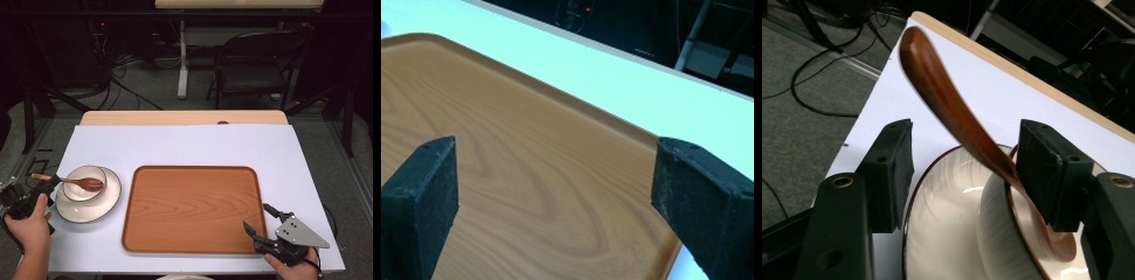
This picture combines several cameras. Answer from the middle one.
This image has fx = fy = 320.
how much behind the point at [460, 156] is the tray at [437, 109]
Answer: Around 0.044 metres.
Distance from camera to the point at [676, 167]: does it exceed 0.17 metres?
Answer: No.
Which has more distance from the camera: the point at [695, 131] or the point at [506, 0]?
Answer: The point at [506, 0].
what is distance between the point at [458, 276] and the tray at [437, 109]
Answer: Around 0.167 metres.
between the point at [458, 276] and the point at [548, 67] which is further from camera
Answer: The point at [548, 67].
Along the viewing direction, how far away is the point at [508, 67]?
Answer: Around 0.367 metres.
